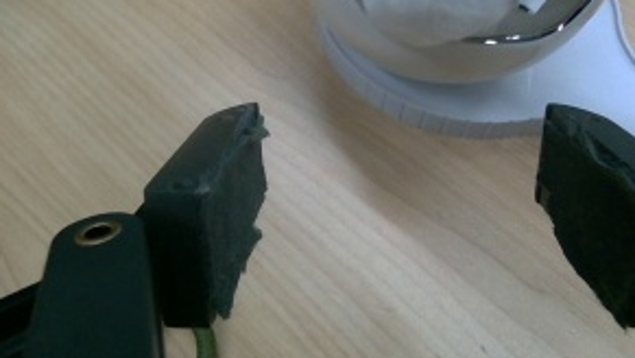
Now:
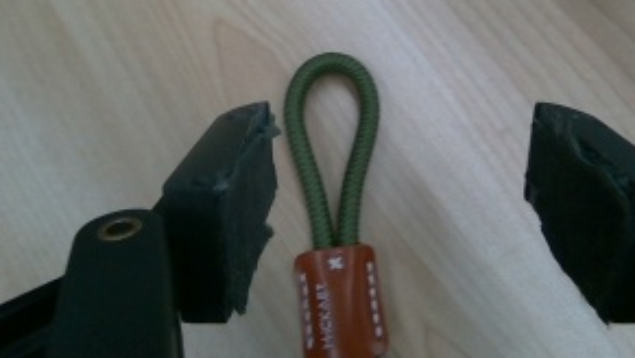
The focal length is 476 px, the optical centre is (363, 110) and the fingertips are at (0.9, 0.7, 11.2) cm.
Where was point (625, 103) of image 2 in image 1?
[434, 278]
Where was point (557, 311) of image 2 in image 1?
out of view
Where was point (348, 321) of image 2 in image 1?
out of view
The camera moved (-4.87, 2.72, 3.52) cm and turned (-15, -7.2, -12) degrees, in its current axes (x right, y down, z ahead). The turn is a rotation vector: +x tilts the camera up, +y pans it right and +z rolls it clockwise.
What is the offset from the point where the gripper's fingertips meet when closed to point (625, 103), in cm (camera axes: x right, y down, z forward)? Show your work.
Match in image 1: (434, 278)
Lens distortion: small
With the camera's turn undone = (434, 278) rotated by (15, 7.2, 12) degrees = (468, 166)
Parallax in x = 468 - 625 = -157 px
Pixels from centre = 468 - 363 = 105 px
Depth = (focal length × move right - pixels from centre × move ahead) / parallax = (476 × (-4.87) - 105 × 3.52) / (-157) = (-2318.12 - 369.6) / (-157) = -2687.72 / (-157) = 17.1 cm
Right of the camera = (x - centre x) × depth / focal length = (625 - 363) × 17.1 / 476 = 9.4 cm
Down from the camera = (y - centre y) × depth / focal length = (103 - 110) × 17.1 / 476 = -0.3 cm
Offset = (right, down, depth) - fingertips = (9.4, -0.3, 17.1) - (0.9, 0.7, 11.2) = (8.5, -1.0, 5.9) cm
Between the fingers? no
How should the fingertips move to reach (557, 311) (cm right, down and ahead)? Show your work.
Match in image 1: out of view, so can't triangulate
Estimated depth ≈ 15.1 cm
Right of the camera = (x - centre x) × depth / focal length = (557 - 363) × 15.1 / 476 = 6.2 cm
Down from the camera = (y - centre y) × depth / focal length = (311 - 110) × 15.1 / 476 = 6.4 cm
Offset = (right, down, depth) - fingertips = (6.2, 6.4, 15.1) - (0.9, 0.7, 11.2) = (5.3, 5.7, 3.9) cm
Between the fingers? no
